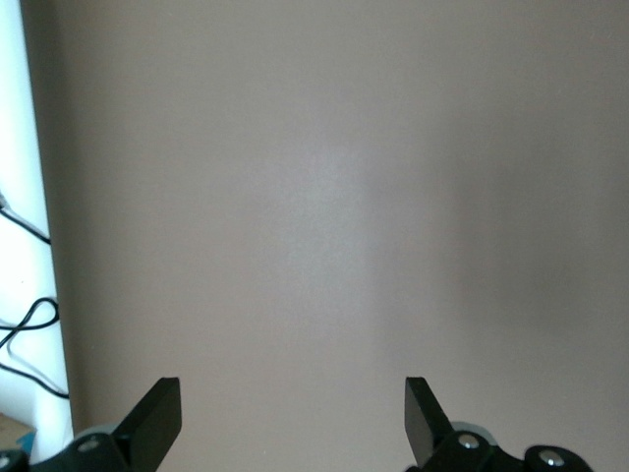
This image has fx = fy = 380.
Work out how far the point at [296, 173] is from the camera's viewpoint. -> Approximately 458 mm.
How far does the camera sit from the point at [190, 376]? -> Approximately 503 mm.
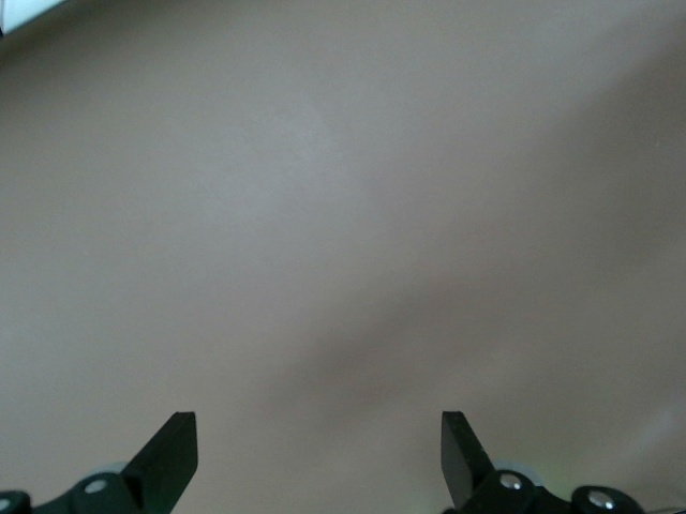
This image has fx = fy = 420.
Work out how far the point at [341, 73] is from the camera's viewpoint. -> Approximately 574 mm.
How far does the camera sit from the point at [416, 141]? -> Approximately 590 mm.
